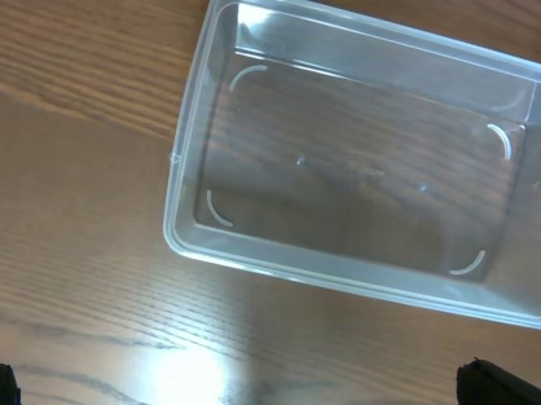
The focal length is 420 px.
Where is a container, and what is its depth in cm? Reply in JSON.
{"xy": [400, 159], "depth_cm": 39.8}
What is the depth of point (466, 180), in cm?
40.5
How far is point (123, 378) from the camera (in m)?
0.397
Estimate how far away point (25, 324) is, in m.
0.384
